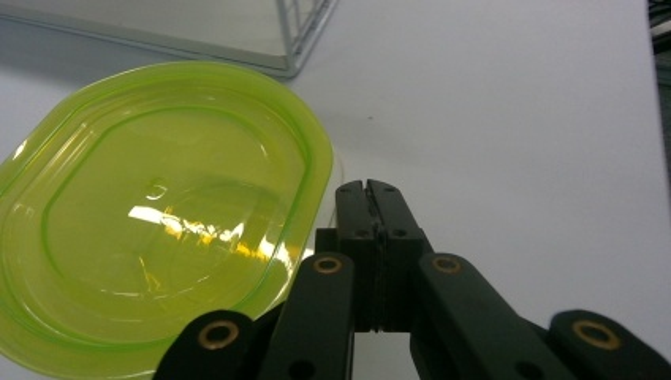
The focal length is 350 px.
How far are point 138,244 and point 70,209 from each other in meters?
0.05

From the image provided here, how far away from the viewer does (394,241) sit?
0.08m

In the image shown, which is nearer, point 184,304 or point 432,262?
point 432,262

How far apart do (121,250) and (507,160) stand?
0.610 ft

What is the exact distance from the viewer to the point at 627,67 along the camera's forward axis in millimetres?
203

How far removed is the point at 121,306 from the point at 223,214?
0.169ft

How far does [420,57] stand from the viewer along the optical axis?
213mm

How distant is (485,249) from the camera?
0.15m

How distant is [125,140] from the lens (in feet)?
0.58

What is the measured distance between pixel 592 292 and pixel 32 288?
222 mm

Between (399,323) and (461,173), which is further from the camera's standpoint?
(461,173)

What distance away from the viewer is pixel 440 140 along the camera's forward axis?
7.23 inches

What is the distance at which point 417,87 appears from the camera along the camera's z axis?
0.662 ft

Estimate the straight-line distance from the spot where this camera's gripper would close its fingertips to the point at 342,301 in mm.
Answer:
54

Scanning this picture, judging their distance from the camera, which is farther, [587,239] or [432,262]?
[587,239]

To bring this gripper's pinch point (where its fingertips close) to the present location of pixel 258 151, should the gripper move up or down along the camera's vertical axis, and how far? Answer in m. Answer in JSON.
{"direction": "up", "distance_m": 0.025}

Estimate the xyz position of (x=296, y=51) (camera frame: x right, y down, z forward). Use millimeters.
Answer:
(-23, -82, 205)

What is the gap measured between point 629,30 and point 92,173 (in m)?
0.32

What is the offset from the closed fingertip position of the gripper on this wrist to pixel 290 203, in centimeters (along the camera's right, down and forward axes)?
(-2.9, 0.0, 4.1)

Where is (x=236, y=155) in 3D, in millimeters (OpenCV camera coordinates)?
(-48, -17, 169)

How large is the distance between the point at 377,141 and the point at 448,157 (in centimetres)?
3.8

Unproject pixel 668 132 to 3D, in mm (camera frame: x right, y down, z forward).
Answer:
(186, -32, 191)

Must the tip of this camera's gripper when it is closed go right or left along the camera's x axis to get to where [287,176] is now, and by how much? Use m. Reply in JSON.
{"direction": "left", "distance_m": 0.031}

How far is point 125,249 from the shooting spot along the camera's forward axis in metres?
0.14

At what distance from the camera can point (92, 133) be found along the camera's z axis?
0.589 feet

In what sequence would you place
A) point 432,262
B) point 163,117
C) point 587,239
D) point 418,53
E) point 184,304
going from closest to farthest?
point 432,262 → point 184,304 → point 587,239 → point 163,117 → point 418,53

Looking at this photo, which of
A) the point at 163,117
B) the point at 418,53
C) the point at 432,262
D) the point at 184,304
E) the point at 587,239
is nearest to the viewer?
the point at 432,262
